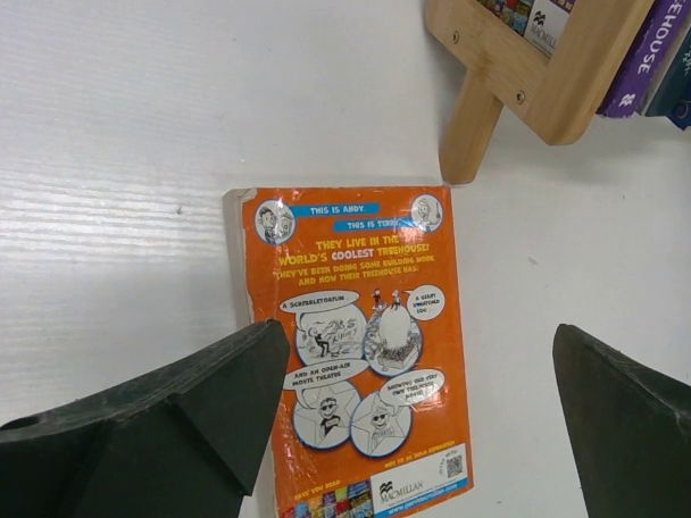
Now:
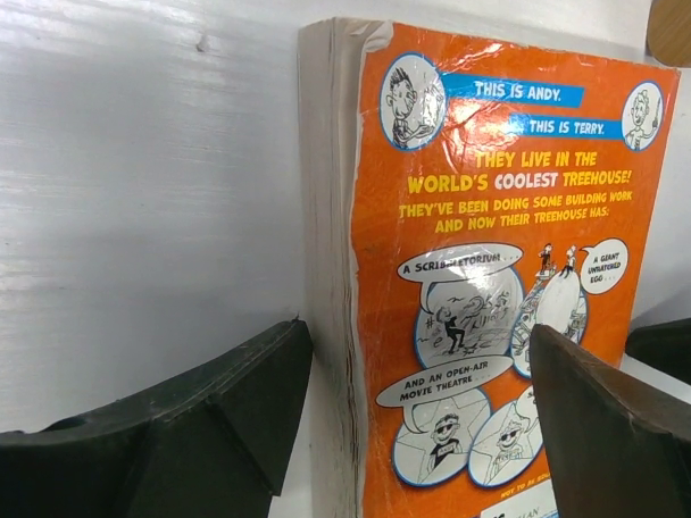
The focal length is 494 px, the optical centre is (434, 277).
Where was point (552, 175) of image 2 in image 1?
[370, 250]
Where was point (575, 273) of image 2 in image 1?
[403, 306]
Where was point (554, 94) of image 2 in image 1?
[359, 208]
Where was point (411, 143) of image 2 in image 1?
[278, 241]
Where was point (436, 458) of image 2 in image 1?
[325, 428]
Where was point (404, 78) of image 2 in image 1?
[267, 211]
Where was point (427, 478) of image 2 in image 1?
[321, 443]
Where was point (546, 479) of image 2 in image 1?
[423, 457]
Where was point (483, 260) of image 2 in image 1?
[333, 300]
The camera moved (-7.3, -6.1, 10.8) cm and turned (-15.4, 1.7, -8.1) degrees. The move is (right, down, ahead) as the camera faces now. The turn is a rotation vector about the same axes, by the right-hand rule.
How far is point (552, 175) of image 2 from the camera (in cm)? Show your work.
Match in image 1: (370, 250)
Lens distortion: small
Corrected for the turn = (370, 250) rotated by (15.4, -1.7, 8.1) degrees = (366, 101)
Shift in x = 366 - 552 = -186 px
Pixels from centre = 366 - 434 = -68 px
Depth = (focal length * move right - pixels from centre * move ahead) / shift = (494 * (-7.3) - (-68) * 10.8) / (-186) = (-3606.2 - (-734.4)) / (-186) = -2871.8 / (-186) = 15.4 cm
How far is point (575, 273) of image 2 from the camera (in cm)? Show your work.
Match in image 1: (403, 306)
Lens distortion: small
Corrected for the turn = (403, 306) rotated by (15.4, -1.7, 8.1) degrees = (393, 166)
Shift in x = 393 - 575 = -182 px
Pixels from centre = 393 - 434 = -41 px
Depth = (focal length * move right - pixels from centre * move ahead) / shift = (494 * (-7.3) - (-41) * 10.8) / (-182) = (-3606.2 - (-442.8)) / (-182) = -3163.4 / (-182) = 17.4 cm
